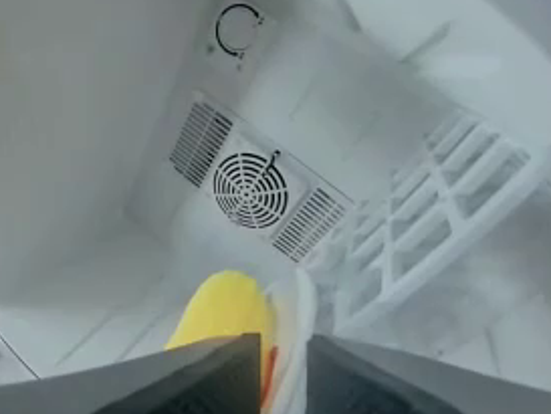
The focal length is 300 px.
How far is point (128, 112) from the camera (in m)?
0.268
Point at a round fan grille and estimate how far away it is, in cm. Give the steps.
Pixel: (251, 186)
Opposite edges: (250, 154), (250, 227)
Apparent size = 227 - 154 = 73 px
Actual size: about 7.7 cm
Distance from the camera = focal length * actual size / apparent size = 300 * 7.7 / 73 = 31.6 cm
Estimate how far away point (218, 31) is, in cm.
25.8
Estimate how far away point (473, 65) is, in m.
0.066
